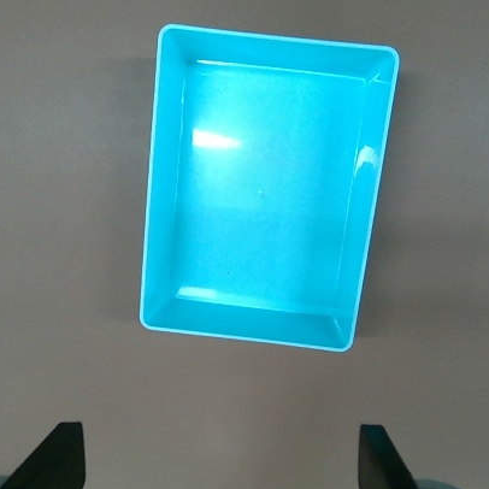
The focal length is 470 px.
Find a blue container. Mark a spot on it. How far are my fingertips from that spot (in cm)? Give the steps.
Where the fingertips would meet: at (221, 451), depth: about 16.4 cm
Blue container: at (272, 124), depth: about 57.3 cm
Forward = object depth - fingertip depth = 57.3 - 16.4 = 40.9 cm
Right of the fingertips: about 3.7 cm
Down from the fingertips: about -24.7 cm
Total distance = sqrt(forward^2 + right^2 + down^2) = sqrt(40.9^2 + 3.7^2 + (-24.7)^2) = 47.9 cm
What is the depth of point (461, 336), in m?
0.62
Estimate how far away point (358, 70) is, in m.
0.53
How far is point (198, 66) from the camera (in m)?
0.56
